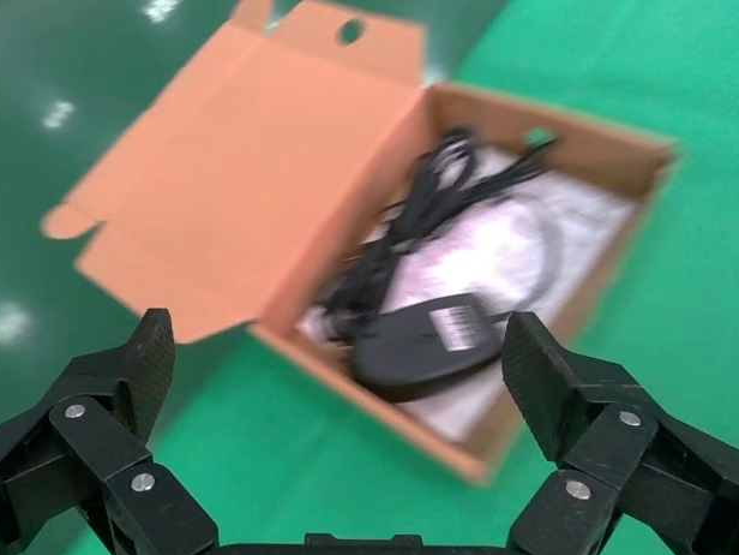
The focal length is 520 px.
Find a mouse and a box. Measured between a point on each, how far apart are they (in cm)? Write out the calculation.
Mouse: pixel (422, 342), depth ~ 34.2 cm
Box: pixel (398, 415), depth ~ 32.5 cm
Offset across the image ~ 4.7 cm
Depth offset = 34.2 - 32.5 = 1.7 cm
Total distance = sqrt(offset across the image**2 + depth offset**2) = sqrt(4.7**2 + 1.7**2) = 5.0 cm
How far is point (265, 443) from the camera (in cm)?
36.7
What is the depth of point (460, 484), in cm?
31.5
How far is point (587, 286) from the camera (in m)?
0.33
